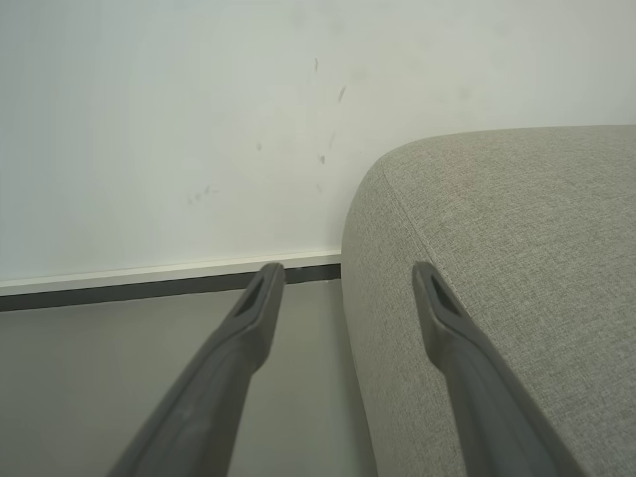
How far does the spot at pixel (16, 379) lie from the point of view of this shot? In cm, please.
50.2 centimeters
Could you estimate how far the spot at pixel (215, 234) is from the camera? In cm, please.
54.1 centimeters
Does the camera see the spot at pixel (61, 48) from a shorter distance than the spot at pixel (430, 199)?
no
